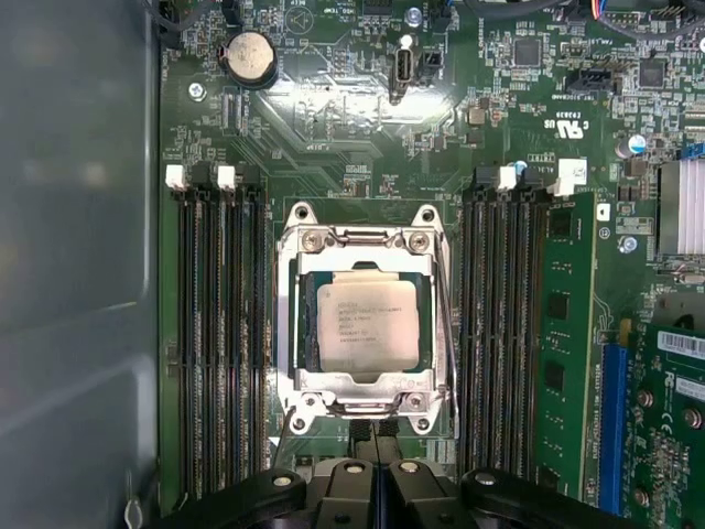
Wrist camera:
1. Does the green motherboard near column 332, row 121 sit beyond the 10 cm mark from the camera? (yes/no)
Yes
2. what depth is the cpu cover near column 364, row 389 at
Approx. 19 cm
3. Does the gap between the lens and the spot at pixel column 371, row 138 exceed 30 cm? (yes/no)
No
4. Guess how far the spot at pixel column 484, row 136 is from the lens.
Approx. 20 cm
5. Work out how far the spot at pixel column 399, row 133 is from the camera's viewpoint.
Approx. 19 cm
